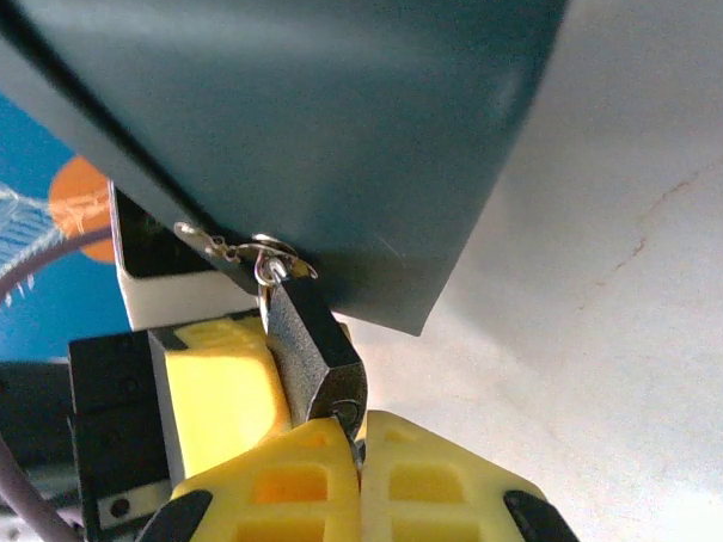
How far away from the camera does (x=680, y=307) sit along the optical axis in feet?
0.437

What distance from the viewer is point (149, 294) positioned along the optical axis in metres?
0.171

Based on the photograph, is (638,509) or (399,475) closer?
(399,475)

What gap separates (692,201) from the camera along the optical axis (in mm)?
130

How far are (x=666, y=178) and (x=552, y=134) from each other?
0.052 meters

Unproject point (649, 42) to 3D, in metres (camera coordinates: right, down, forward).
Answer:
(0.087, -0.069, 0.142)

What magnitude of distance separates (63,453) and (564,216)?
0.233 meters

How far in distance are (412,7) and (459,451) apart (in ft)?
0.208

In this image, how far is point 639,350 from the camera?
14.5cm

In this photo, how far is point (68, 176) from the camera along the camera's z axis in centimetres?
61.9

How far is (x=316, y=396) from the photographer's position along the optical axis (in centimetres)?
9.0

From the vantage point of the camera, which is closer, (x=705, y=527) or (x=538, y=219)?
(x=705, y=527)

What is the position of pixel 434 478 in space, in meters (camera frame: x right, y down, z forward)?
(0.011, 0.032, 0.073)

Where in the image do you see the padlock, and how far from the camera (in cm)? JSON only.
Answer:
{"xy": [312, 348], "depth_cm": 9.2}

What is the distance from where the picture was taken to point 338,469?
69 millimetres

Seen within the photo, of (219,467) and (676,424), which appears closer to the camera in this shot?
(219,467)

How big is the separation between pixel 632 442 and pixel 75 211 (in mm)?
694

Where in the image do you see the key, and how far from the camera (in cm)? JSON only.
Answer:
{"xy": [354, 429], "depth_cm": 8.3}

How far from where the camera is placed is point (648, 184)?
0.467 ft
